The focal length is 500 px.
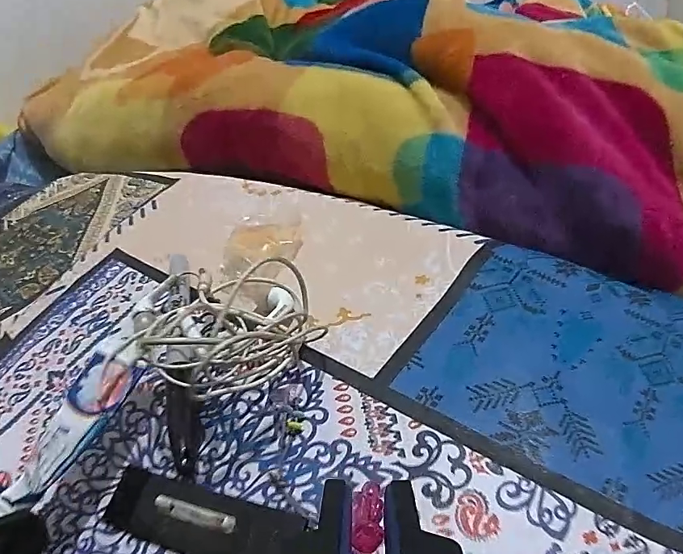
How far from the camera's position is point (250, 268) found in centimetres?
24.0

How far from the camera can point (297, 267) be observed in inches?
9.60

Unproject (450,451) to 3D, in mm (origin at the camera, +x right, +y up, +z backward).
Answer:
(37, -58, -157)

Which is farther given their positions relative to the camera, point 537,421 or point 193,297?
point 193,297

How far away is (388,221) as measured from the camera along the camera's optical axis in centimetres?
26.2

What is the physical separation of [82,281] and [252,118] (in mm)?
176

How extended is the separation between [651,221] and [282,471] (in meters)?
0.223

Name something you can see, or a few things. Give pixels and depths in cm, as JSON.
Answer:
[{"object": "small pink wrapper", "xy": [370, 515], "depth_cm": 14.3}]

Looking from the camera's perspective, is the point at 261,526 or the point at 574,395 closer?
the point at 261,526

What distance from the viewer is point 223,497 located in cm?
15.2

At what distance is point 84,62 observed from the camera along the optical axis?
59.4cm

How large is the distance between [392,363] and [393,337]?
1.4 centimetres

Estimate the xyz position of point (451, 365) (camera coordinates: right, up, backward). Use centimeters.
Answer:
(4.2, -3.3, -18.6)

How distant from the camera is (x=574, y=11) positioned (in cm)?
63.8

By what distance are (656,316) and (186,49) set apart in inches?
20.55

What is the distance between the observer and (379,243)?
0.815 feet

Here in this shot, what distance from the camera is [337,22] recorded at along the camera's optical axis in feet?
1.503

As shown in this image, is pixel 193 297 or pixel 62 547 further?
pixel 193 297
